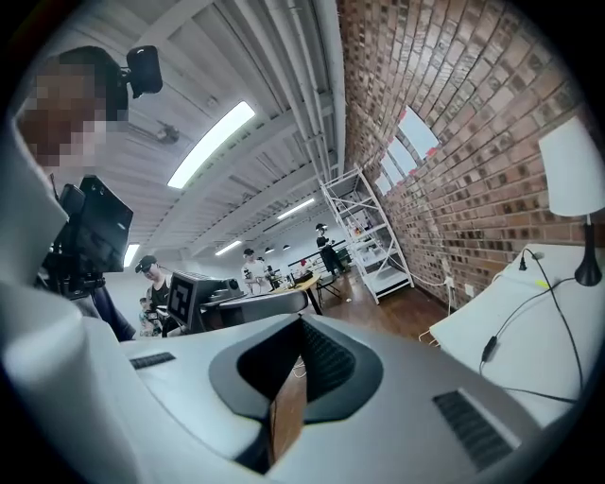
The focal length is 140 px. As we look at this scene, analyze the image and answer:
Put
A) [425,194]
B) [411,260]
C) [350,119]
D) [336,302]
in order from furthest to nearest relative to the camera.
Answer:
[336,302]
[411,260]
[350,119]
[425,194]

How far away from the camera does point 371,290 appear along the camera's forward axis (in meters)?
1.888

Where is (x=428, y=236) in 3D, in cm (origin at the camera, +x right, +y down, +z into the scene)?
(111.0, -2.7, 100.0)

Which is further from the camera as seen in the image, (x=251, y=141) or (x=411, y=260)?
(x=251, y=141)

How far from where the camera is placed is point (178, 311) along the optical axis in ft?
0.447

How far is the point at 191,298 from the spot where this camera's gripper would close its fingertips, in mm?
128

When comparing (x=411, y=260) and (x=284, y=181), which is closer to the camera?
(x=411, y=260)

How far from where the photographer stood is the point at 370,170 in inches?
62.62

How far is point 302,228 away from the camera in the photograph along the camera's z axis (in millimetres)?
4333

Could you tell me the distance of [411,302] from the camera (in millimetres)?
1393

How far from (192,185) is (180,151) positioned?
72.9 centimetres

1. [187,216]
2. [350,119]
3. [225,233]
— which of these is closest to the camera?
[350,119]

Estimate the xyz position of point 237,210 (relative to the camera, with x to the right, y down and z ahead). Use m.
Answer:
(-1.657, -0.773, 3.496)

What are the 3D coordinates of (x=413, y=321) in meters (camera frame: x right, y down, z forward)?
(1.139, 0.833, 1.107)

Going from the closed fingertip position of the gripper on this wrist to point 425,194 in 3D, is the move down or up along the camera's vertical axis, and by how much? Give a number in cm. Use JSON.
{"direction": "up", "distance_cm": 39.1}

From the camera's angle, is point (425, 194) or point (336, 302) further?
point (336, 302)

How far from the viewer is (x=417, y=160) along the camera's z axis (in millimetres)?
740

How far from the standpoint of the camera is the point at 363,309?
71.88 inches

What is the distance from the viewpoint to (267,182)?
313.3cm

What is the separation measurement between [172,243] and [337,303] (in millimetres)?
4623

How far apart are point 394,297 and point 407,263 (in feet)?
1.673

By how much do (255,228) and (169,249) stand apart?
282.9cm

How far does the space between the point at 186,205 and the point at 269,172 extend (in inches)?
68.06

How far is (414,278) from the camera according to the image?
5.165 ft

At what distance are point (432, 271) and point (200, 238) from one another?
5.157 m

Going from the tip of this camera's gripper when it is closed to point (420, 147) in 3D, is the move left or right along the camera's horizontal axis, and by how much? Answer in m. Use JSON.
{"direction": "right", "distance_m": 0.760}

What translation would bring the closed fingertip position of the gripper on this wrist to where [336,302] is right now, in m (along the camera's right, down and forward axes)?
(0.640, 1.098, 2.330)
